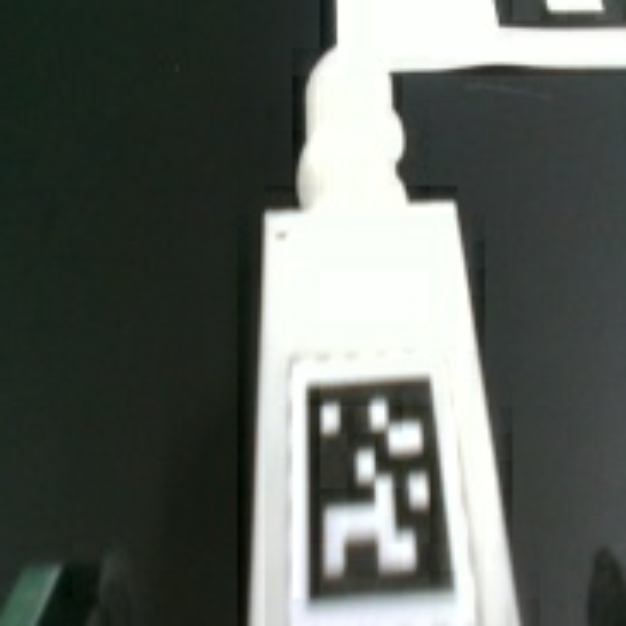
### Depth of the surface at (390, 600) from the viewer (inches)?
The camera is 2.9 inches from the surface at (390, 600).

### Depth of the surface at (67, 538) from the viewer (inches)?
The camera is 4.5 inches from the surface at (67, 538).

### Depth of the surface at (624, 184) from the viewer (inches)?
The camera is 5.9 inches from the surface at (624, 184).

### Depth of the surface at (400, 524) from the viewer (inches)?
The camera is 3.1 inches from the surface at (400, 524).

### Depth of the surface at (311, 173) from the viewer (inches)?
The camera is 4.6 inches from the surface at (311, 173).

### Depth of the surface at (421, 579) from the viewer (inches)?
The camera is 2.9 inches from the surface at (421, 579).

